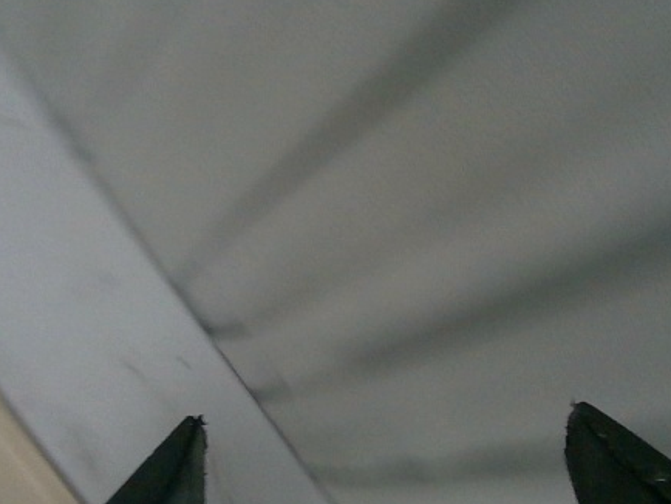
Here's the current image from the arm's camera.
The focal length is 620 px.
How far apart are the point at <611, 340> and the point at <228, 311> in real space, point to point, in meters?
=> Looks like 0.267 meters.
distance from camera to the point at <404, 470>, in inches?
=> The depth is 15.2 inches.
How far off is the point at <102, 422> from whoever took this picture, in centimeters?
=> 37.2 centimeters or so.
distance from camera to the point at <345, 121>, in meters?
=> It's 0.305 meters away.
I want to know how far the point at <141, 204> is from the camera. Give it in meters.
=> It's roughly 0.455 meters from the lens.
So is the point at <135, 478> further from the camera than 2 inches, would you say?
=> yep
